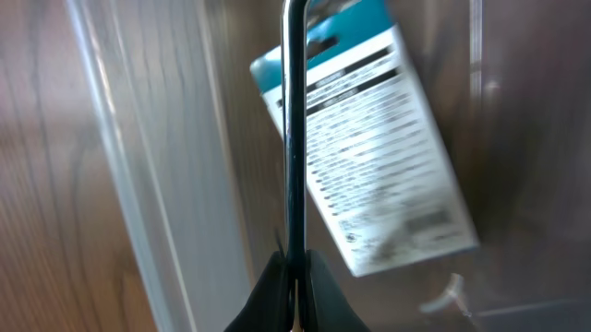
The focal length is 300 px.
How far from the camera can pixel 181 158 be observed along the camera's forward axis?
0.648 feet

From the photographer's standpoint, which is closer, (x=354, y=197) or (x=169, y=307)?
(x=354, y=197)

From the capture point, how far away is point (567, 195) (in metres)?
0.203

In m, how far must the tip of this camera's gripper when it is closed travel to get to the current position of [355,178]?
0.085

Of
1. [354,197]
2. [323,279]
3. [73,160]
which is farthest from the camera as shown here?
[73,160]

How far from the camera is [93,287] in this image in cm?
22.3

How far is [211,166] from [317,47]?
4.02 inches

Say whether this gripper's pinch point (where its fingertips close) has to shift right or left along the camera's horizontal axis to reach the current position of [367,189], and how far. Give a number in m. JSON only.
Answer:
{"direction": "right", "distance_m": 0.042}

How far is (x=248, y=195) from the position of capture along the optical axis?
0.670 feet

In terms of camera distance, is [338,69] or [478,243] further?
[478,243]

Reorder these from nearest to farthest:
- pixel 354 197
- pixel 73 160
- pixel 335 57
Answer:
pixel 335 57, pixel 354 197, pixel 73 160

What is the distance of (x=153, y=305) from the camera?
0.227 metres

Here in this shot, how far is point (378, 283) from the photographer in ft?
0.726

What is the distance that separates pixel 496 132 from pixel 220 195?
0.611 feet

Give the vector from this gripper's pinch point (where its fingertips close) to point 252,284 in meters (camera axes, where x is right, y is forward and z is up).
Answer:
(-0.030, 0.128, -0.054)

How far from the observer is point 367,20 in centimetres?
14.4

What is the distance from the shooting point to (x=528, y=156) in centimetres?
19.6

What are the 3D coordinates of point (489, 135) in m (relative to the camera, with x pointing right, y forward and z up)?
(0.128, 0.193, 0.019)

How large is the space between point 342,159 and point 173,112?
0.110 meters

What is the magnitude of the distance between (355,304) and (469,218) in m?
0.104

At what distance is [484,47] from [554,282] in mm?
183

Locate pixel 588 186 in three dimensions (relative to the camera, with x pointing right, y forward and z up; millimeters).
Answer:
(200, 201, -15)

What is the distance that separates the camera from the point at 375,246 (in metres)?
0.181

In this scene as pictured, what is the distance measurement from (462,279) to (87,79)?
0.292 m

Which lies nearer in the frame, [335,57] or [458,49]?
[335,57]

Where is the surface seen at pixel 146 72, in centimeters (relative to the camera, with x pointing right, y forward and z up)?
(-9.0, 18.4, 5.7)

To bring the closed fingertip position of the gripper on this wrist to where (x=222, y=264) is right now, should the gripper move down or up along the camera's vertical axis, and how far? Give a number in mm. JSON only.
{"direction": "down", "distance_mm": 38}
